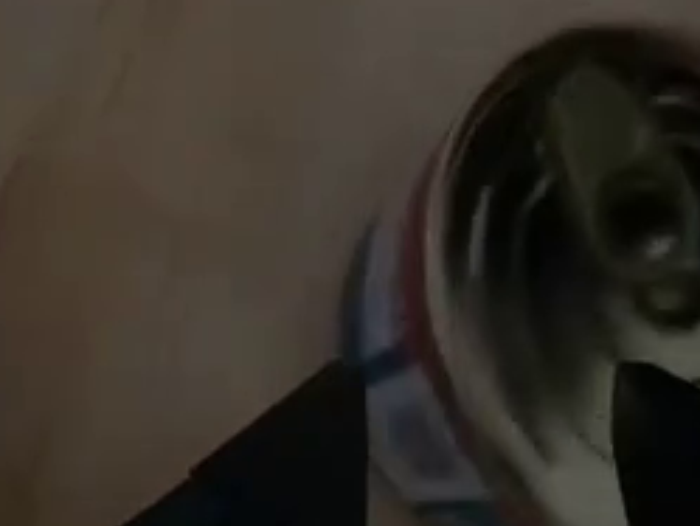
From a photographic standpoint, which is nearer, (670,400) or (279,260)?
(670,400)

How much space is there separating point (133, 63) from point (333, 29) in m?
0.038

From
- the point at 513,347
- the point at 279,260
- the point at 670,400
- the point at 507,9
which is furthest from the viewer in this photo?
the point at 507,9

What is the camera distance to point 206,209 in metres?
0.151

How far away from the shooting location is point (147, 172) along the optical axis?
0.491 feet

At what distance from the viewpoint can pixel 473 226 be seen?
0.117m

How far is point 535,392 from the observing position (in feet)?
0.378

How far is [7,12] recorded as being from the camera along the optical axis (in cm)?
14.9

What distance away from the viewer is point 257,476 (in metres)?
0.074

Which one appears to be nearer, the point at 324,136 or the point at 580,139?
the point at 580,139

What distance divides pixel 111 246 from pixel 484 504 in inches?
2.71

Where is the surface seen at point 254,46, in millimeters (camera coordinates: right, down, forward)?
(-17, -39, 163)

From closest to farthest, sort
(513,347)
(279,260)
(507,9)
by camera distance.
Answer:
(513,347) → (279,260) → (507,9)

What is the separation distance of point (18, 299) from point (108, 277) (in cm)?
1.3

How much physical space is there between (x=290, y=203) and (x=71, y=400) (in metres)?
0.048

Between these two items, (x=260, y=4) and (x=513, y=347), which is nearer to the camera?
(x=513, y=347)

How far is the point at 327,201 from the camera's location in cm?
15.9

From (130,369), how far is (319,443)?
0.065 m

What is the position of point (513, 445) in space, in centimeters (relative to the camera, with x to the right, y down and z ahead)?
(2.0, 2.3, 11.3)

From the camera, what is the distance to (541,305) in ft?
0.388

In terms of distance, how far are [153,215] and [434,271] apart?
5.4 centimetres

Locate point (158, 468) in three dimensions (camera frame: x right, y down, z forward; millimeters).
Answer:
(-28, 30, 137)

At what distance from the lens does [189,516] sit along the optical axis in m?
0.068
